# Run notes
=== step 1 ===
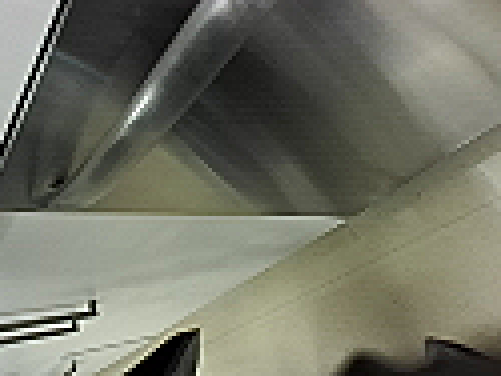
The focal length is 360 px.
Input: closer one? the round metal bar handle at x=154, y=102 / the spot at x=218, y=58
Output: spot at x=218, y=58
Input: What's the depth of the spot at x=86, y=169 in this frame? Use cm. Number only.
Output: 30.5
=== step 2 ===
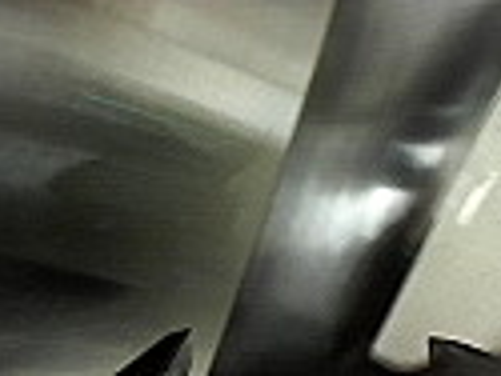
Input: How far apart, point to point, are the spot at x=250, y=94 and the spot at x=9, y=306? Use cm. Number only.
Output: 11.0
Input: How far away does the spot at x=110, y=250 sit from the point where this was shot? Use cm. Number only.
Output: 13.2
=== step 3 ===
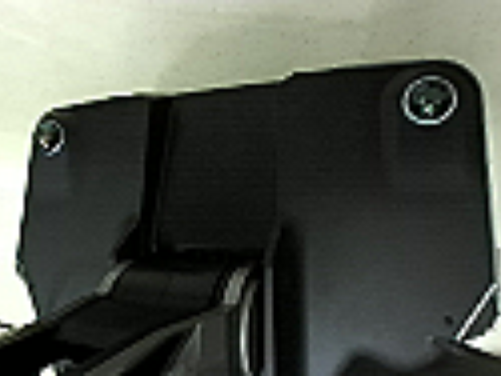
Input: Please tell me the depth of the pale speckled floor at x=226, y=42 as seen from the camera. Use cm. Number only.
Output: 78.9
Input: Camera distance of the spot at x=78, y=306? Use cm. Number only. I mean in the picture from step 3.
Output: 34.4
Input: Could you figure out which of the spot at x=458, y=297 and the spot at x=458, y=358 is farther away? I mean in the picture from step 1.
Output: spot at x=458, y=297
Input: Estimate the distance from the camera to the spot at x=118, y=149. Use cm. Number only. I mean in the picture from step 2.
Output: 11.8
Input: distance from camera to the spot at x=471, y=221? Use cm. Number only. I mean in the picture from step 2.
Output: 71.8
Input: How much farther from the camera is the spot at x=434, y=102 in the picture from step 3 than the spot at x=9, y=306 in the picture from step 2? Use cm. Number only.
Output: 26.1
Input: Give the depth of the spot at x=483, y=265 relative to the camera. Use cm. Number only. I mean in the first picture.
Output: 74.5
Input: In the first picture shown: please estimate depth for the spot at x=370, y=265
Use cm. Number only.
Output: 90.7
